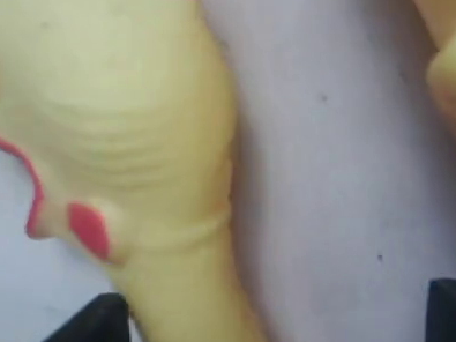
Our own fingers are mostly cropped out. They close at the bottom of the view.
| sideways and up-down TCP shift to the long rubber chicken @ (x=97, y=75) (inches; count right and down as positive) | (-1.2, -2.2) |
